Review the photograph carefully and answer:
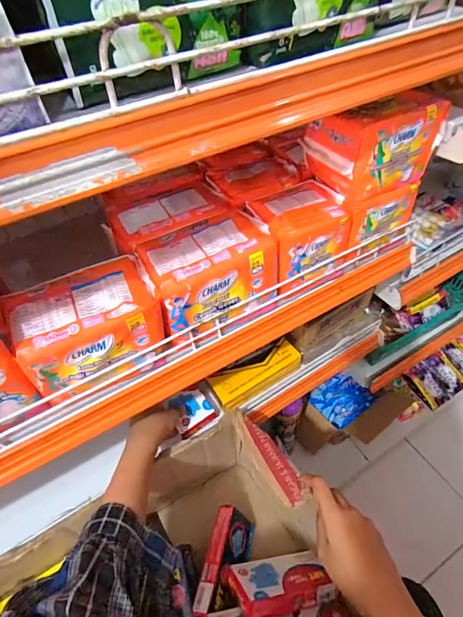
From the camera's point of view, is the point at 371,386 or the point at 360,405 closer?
the point at 371,386

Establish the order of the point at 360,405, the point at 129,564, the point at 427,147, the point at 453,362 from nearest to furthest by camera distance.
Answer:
the point at 129,564 → the point at 427,147 → the point at 360,405 → the point at 453,362

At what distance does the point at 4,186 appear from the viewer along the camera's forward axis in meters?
0.203

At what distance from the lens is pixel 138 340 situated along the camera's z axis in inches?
13.86

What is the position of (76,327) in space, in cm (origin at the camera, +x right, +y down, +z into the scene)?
(-13.5, 1.7, 31.6)

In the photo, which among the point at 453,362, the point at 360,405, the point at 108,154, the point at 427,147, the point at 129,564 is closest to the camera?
the point at 108,154

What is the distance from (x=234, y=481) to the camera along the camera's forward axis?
63.5cm

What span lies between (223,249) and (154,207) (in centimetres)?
11.7

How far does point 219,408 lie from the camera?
56.9 centimetres

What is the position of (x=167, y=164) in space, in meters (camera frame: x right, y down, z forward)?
(-0.042, -0.093, 0.237)

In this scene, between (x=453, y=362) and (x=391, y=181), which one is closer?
(x=391, y=181)

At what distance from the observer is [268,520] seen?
57.6 cm

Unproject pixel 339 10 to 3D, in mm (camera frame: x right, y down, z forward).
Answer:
(73, -201, 250)

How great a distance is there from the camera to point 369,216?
16.95 inches

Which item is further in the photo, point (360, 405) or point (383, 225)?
point (360, 405)

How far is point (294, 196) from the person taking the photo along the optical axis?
42.0 cm

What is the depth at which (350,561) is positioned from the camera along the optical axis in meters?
0.357

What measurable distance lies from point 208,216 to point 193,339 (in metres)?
0.137

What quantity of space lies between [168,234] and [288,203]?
0.448ft

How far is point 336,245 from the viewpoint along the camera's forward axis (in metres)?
0.423

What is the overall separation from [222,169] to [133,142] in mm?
276

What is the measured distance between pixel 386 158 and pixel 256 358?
0.333m

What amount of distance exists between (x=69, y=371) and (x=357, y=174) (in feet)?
1.142
